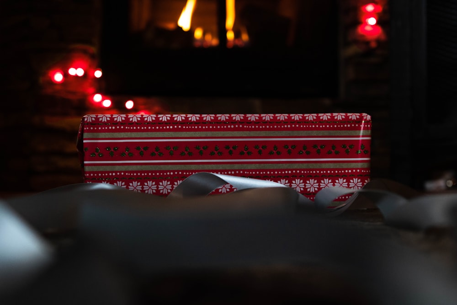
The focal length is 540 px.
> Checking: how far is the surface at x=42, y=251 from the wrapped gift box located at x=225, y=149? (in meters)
0.365 m.
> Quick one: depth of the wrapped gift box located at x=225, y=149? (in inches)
25.2 in.
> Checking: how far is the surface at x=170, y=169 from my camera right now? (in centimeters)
63.0 cm.
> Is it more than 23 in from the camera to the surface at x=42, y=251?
Nope.
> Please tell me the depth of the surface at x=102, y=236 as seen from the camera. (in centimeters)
30.0 cm.
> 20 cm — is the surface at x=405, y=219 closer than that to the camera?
Nope.
